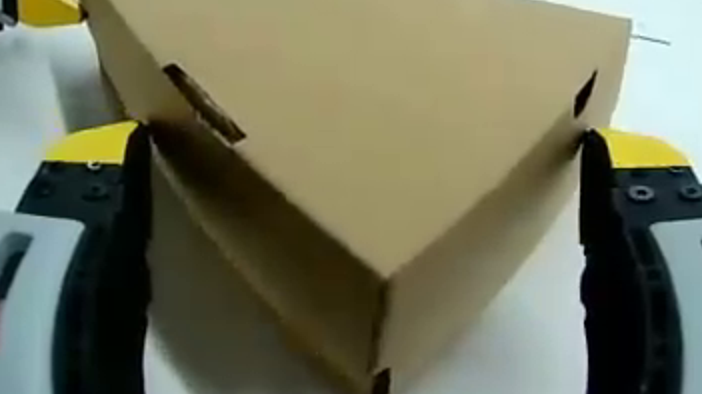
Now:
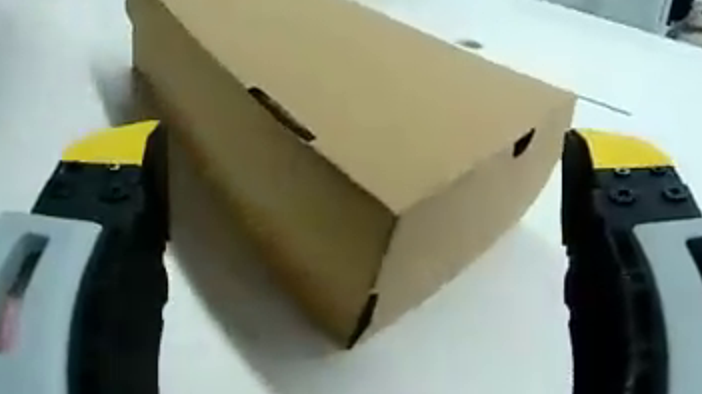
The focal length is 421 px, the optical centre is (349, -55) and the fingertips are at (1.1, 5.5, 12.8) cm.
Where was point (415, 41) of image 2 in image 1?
out of view
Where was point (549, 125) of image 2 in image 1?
[611, 60]
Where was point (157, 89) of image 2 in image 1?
[124, 89]
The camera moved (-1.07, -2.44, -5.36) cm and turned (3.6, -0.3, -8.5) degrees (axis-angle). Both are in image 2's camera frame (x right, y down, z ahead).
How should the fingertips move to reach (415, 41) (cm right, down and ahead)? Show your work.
In image 1: out of view, so can't triangulate
Estimated depth ≈ 25.9 cm
Right of the camera = (x − centre x) × depth ÷ focal length = (415 − 349) × 25.9 ÷ 421 = 4.1 cm
Down from the camera = (y − centre y) × depth ÷ focal length = (41 − (-55)) × 25.9 ÷ 421 = 5.9 cm
Offset = (right, down, depth) − fingertips = (4.1, 5.9, 25.9) − (1.1, 5.5, 12.8) = (3.0, 0.4, 13.1) cm
Between the fingers? no
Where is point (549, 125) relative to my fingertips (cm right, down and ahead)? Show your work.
In image 1: (611, 60)
Lens distortion: significant, but it mostly cancels in the depth
Corrected for the turn = (611, 60) rotated by (-3.6, 0.3, 8.5) degrees = (598, 128)
Shift in x = 598 − 549 = 49 px
Pixels from centre = 598 − 349 = 249 px
Depth = (focal length × move right − pixels from centre × move ahead) ÷ shift = (421 × (-1.07) − 249 × (-5.36)) ÷ 49 = (-450.47 − (-1334.64)) ÷ 49 = 884.17 ÷ 49 = 18.0 cm
Right of the camera ≈ 10.0 cm
Down from the camera ≈ 9.0 cm
Offset = (right, down, depth) − fingertips = (10.0, 9.0, 18.0) − (1.1, 5.5, 12.8) = (8.9, 3.5, 5.2) cm
Between the fingers? no
